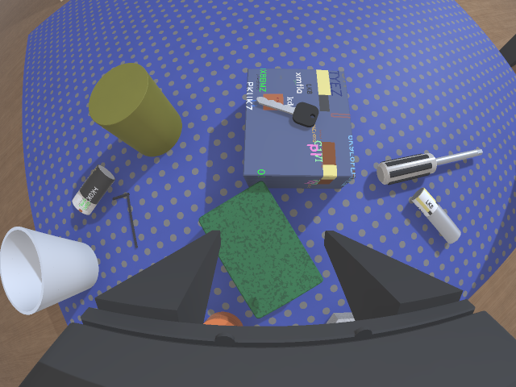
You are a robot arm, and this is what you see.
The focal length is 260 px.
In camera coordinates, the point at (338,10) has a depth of 0.278 metres.
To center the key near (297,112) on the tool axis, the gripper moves 0.023 metres to the right and 0.075 metres up.
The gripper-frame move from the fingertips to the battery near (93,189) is 0.177 metres to the left, 0.008 metres up and 0.091 metres forward.
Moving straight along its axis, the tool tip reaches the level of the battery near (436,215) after 0.064 metres.
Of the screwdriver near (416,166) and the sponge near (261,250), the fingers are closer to the sponge.
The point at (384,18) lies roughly 0.340 metres from the fingertips.
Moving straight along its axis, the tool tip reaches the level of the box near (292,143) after 0.065 metres.
